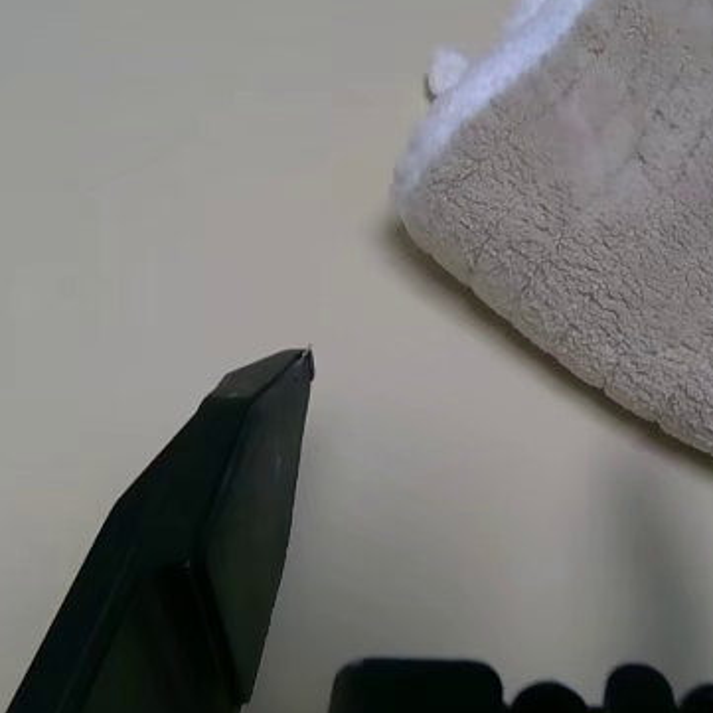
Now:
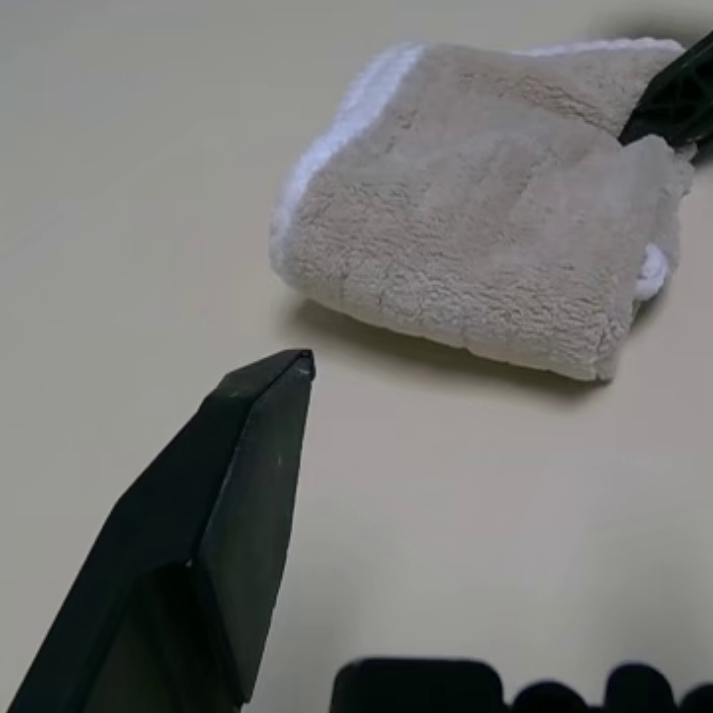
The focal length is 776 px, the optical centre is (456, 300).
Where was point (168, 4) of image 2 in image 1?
out of view
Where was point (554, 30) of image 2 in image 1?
out of view
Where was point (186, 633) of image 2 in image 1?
on the gripper
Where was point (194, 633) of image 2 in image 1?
on the gripper
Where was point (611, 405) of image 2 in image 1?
out of view
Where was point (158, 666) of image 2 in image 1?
on the gripper
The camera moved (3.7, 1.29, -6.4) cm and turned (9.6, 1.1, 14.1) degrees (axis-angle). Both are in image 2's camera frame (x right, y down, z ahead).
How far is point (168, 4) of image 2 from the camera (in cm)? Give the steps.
In image 1: out of view, so can't triangulate
Depth by eye ≈ 52.4 cm
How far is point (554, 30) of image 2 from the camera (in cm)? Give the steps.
In image 1: out of view, so can't triangulate
Depth by eye ≈ 41.6 cm
